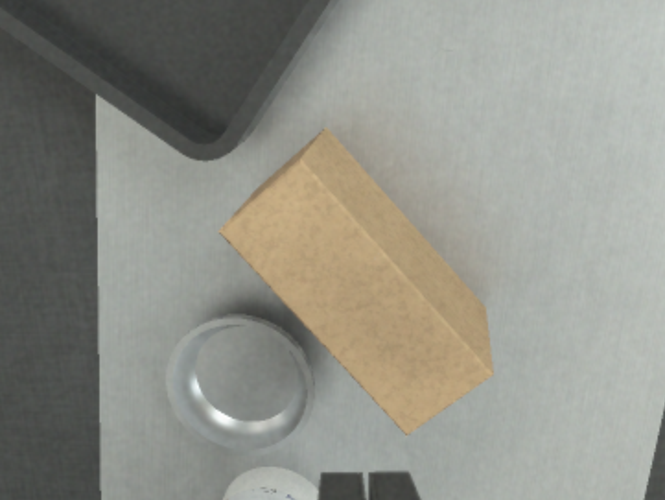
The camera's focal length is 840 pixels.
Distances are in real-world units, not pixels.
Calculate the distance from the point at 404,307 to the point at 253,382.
3.7 inches
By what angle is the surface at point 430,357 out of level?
0 degrees
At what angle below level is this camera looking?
71 degrees
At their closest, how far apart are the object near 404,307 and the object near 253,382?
1.0 inches
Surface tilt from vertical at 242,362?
90 degrees
